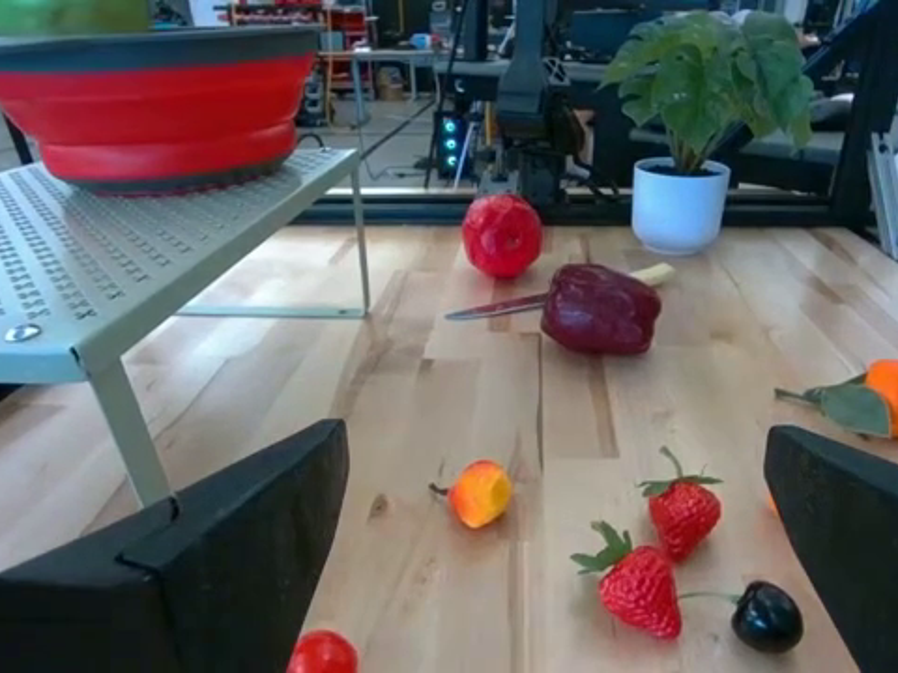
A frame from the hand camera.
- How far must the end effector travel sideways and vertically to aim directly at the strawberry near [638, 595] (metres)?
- Right by 0.045 m, down by 0.128 m
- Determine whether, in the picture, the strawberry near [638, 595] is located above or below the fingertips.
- Below
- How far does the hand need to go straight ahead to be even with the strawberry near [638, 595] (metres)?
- 0.102 m
